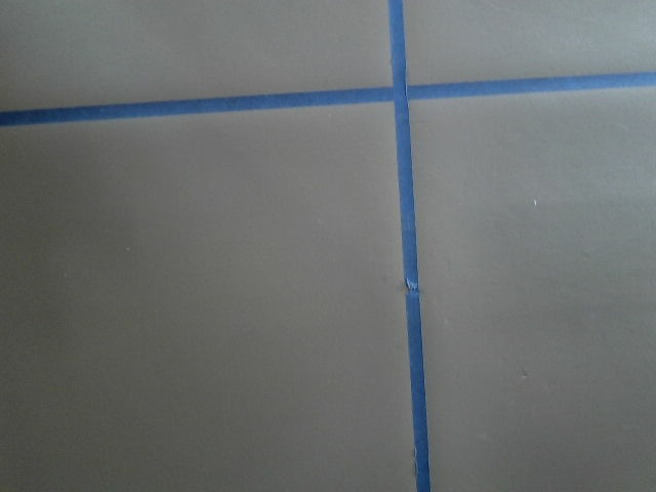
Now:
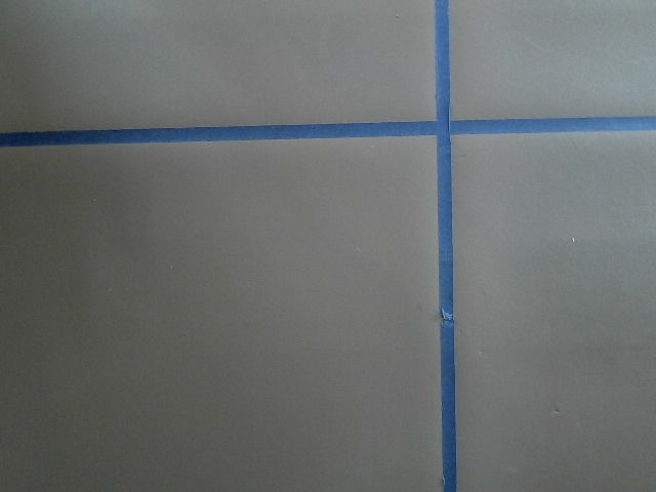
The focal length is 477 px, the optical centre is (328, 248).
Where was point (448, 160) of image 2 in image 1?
[406, 127]
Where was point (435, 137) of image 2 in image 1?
[392, 104]
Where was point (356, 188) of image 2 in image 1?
[314, 159]
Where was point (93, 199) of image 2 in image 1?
[42, 181]
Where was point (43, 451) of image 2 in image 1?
[5, 444]
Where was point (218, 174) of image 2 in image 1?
[171, 150]
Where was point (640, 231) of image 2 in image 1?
[601, 191]
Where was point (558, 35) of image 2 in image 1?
out of view
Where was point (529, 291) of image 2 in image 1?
[493, 256]
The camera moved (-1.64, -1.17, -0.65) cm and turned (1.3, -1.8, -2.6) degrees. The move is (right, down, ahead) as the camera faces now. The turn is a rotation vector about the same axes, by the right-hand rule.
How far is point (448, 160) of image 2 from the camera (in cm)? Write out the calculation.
Match in image 1: (406, 127)
Lens distortion: small
Without the rotation = (406, 127) rotated by (-1.3, 1.8, 2.6) degrees = (426, 142)
Shift in x = 426 - 448 = -22 px
Pixels from centre = 426 - 328 = 98 px
Depth = (focal length * move right - pixels from centre * move ahead) / shift = (477 * (-1.64) - 98 * (-0.65)) / (-22) = (-782.28 - (-63.7)) / (-22) = -718.58 / (-22) = 32.7 cm
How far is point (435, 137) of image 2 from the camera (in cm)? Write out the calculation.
Match in image 1: (392, 104)
Lens distortion: small
Without the rotation = (392, 104) rotated by (-1.3, 1.8, 2.6) degrees = (413, 118)
Shift in x = 413 - 435 = -22 px
Pixels from centre = 413 - 328 = 85 px
Depth = (focal length * move right - pixels from centre * move ahead) / shift = (477 * (-1.64) - 85 * (-0.65)) / (-22) = (-782.28 - (-55.25)) / (-22) = -727.03 / (-22) = 33.0 cm
